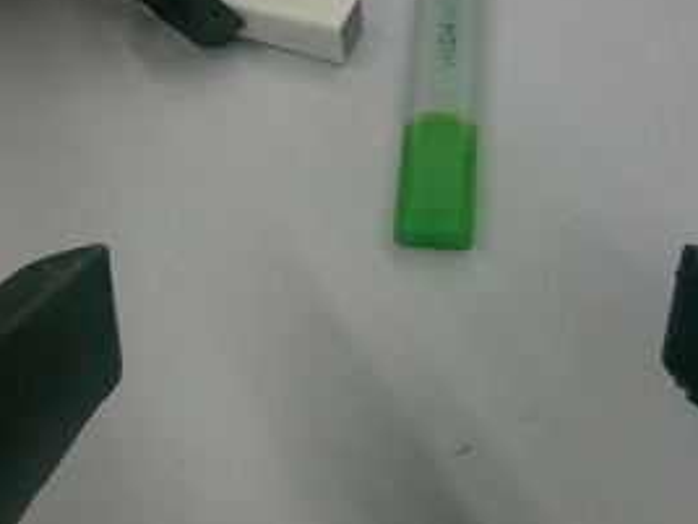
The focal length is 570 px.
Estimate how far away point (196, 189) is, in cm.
19.9
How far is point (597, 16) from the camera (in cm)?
21.0
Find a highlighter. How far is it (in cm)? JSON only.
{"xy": [441, 113], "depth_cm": 18.1}
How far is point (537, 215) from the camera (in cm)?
17.6
